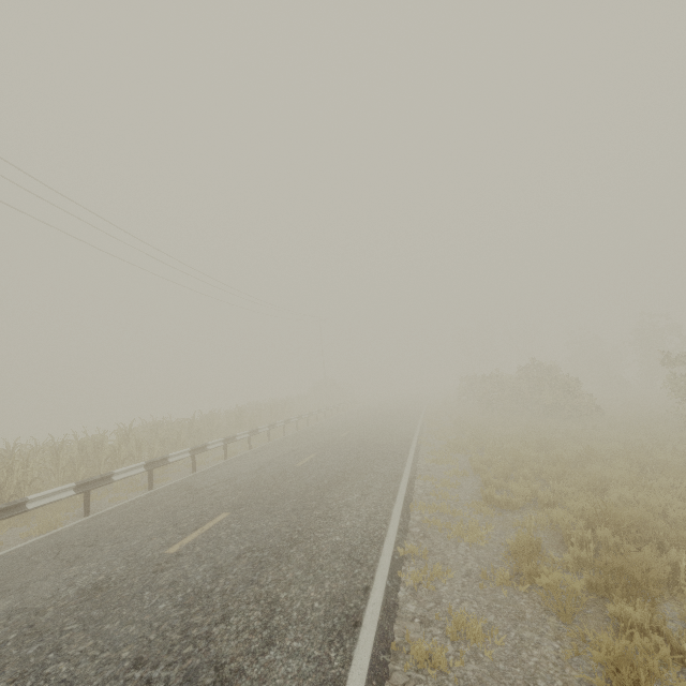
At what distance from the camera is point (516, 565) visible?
5.05 meters

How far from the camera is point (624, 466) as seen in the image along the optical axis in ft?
29.0

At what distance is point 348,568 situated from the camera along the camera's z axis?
5.17m

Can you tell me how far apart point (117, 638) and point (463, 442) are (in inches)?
502

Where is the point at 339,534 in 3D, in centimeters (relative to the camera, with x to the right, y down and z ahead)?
(-7, 351, 630)

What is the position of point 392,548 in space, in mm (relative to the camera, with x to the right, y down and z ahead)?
(843, 3474, 5805)

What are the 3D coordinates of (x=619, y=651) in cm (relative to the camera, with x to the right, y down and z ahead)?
(234, 261, 291)

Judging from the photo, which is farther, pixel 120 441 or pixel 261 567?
pixel 120 441

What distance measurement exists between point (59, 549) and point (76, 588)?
2.08 metres

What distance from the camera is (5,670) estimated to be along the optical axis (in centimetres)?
349

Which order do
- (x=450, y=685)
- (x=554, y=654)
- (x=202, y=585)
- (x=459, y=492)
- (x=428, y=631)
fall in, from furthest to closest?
1. (x=459, y=492)
2. (x=202, y=585)
3. (x=428, y=631)
4. (x=554, y=654)
5. (x=450, y=685)

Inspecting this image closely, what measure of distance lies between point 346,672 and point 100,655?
2623mm

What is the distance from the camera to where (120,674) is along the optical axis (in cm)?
337

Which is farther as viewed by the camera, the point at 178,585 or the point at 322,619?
the point at 178,585

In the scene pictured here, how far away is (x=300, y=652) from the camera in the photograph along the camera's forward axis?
3.61 metres

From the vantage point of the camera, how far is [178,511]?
25.7ft

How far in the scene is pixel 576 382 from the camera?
18984 mm

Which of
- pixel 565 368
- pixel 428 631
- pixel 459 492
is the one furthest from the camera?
pixel 565 368

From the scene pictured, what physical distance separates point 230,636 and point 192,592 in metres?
1.15

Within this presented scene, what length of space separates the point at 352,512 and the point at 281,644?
369 cm

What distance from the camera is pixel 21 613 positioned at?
4430 millimetres

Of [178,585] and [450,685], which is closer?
[450,685]

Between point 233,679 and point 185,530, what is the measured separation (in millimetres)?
4038
